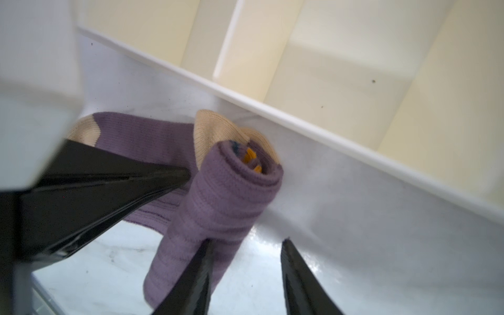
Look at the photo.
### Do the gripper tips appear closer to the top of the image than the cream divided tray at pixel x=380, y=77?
No.

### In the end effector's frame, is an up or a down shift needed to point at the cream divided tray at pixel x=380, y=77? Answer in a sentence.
To aim directly at the cream divided tray at pixel x=380, y=77, the end effector must shift, in its own frame, up.

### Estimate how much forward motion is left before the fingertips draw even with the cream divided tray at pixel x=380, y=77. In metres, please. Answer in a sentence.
The forward offset of the cream divided tray at pixel x=380, y=77 from the gripper's fingertips along the tool axis is 0.040 m.

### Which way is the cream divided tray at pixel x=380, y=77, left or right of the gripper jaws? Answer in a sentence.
Relative to my fingers, the cream divided tray at pixel x=380, y=77 is on my right.

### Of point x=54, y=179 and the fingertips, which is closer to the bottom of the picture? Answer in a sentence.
The fingertips are closer to the bottom edge than point x=54, y=179.

